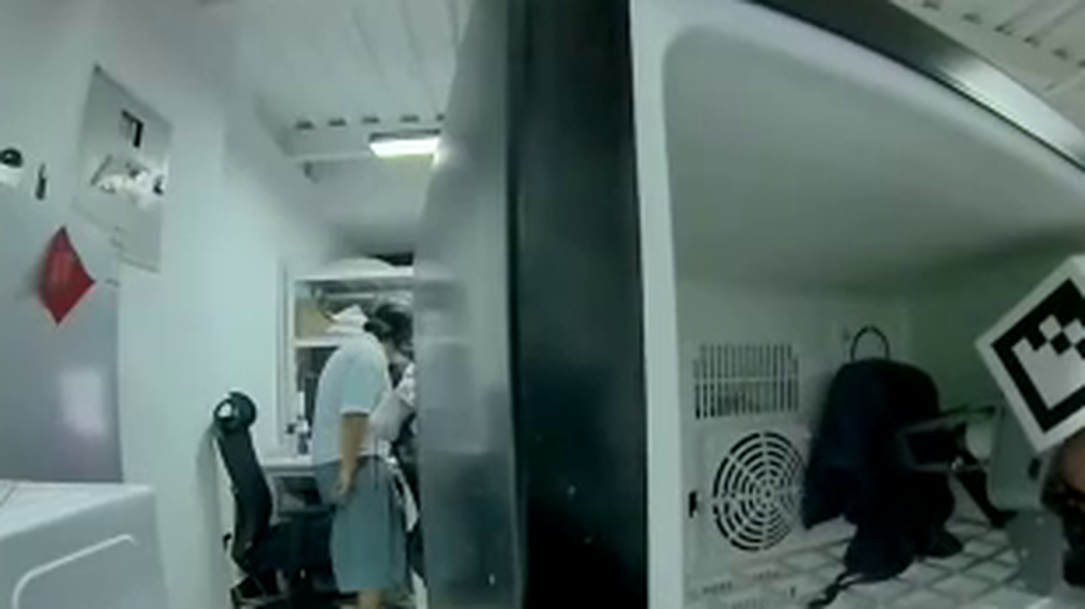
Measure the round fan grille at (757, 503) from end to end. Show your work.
Real span ≈ 8.0 cm
Opposite edges: (757, 432), (757, 551)
Span in pixels = 551 − 432 = 119 px
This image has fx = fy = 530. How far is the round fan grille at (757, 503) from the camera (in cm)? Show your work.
Distance from the camera = focal length × real span ÷ span in pixels = 530 × 8.0 ÷ 119 = 35.6 cm
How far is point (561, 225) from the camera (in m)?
0.08
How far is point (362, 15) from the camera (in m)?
2.22
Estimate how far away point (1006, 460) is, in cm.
21.4
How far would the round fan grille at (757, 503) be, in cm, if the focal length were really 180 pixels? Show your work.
Distance from the camera = focal length × real span ÷ span in pixels = 180 × 8.0 ÷ 119 = 12.1 cm
